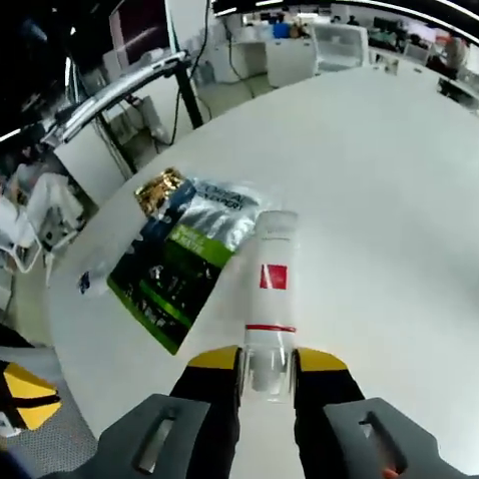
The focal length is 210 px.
width (the white bottle seen at x=270, y=330) (millimetres): 22
depth to the white bottle seen at x=270, y=330 (millimetres): 102
